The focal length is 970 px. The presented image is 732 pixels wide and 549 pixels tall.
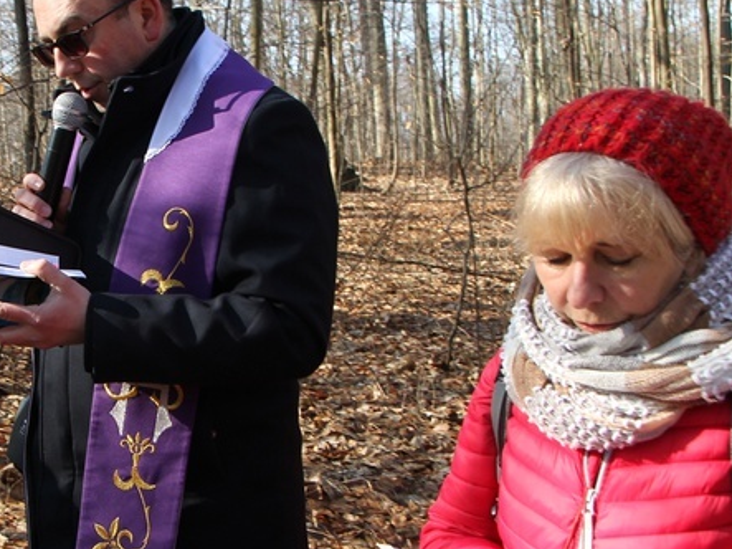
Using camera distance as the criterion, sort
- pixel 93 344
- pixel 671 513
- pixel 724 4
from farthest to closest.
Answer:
pixel 724 4
pixel 93 344
pixel 671 513

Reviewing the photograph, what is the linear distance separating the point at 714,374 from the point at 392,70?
31377 millimetres

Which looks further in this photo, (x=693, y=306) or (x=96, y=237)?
(x=96, y=237)

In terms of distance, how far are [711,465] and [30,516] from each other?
1472 millimetres

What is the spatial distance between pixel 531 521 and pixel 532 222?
1.74 feet

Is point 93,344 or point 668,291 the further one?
point 93,344

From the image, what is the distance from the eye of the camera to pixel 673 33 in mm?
26656

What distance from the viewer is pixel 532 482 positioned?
171cm

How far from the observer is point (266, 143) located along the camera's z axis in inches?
80.5

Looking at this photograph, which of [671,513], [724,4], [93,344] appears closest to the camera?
[671,513]

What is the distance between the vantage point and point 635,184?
1.51m

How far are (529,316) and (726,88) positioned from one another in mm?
27292

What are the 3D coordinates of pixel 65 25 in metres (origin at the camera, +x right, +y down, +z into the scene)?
(-0.65, -0.54, 2.13)

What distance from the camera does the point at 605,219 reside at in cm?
151

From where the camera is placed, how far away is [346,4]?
1629 cm

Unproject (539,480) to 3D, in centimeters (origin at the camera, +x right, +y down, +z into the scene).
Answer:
(30, 36, 170)

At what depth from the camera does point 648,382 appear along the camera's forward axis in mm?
1521

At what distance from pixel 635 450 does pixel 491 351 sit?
22.9ft

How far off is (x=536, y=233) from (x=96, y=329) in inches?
34.4

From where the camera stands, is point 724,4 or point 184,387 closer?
point 184,387

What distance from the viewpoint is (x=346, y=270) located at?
11.9 m

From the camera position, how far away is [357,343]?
341 inches

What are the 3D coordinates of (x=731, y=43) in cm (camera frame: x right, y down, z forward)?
(974, -613, 2645)
